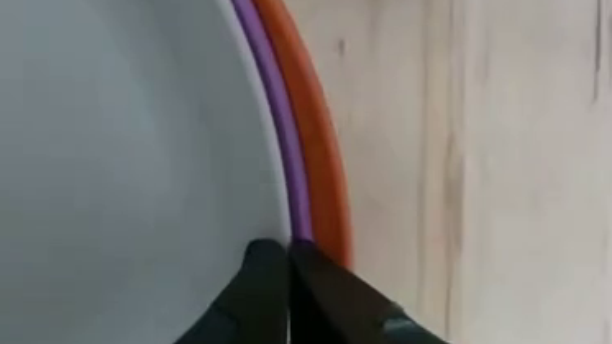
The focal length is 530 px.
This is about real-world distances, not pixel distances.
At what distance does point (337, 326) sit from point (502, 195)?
79 millimetres

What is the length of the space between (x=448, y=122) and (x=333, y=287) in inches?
2.43

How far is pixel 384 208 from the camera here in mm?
128

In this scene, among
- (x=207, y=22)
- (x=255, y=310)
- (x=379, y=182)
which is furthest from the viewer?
(x=379, y=182)

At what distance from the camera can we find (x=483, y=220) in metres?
0.135

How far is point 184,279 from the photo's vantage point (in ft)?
0.377

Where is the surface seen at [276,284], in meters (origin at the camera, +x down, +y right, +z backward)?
(0.017, -0.005, -0.081)

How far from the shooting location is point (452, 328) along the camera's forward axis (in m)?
0.138

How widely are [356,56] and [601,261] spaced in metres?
0.085

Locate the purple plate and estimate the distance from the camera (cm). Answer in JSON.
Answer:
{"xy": [294, 162], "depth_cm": 11.1}

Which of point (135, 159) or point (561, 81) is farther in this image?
point (561, 81)

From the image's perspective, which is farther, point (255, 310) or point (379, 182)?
point (379, 182)

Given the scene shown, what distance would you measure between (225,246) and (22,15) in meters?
0.063

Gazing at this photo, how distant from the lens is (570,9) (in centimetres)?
13.1

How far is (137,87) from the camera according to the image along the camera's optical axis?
10.7 centimetres

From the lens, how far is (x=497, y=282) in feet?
0.457

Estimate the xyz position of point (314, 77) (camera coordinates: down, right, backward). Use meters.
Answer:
(-0.020, 0.001, -0.112)

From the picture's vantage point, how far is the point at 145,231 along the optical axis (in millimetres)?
112
